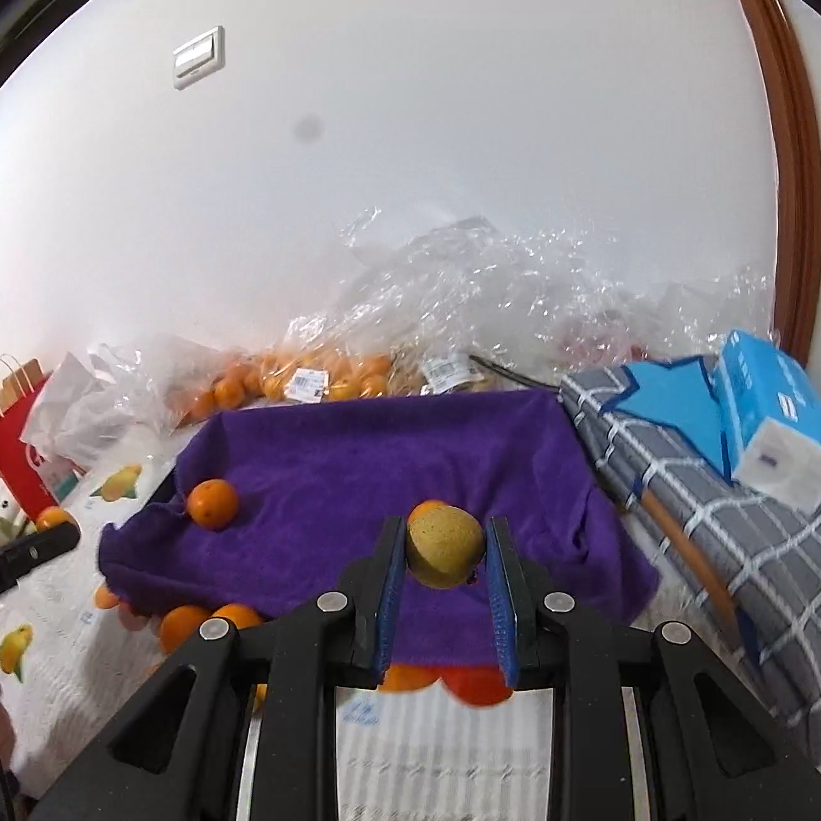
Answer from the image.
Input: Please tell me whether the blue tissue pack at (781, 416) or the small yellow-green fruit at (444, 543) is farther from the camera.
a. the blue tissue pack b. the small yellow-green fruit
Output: a.
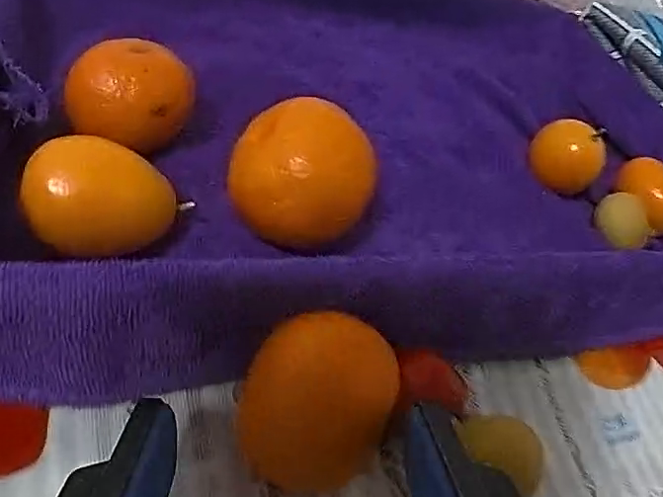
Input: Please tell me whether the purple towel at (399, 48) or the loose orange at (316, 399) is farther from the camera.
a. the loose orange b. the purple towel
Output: b.
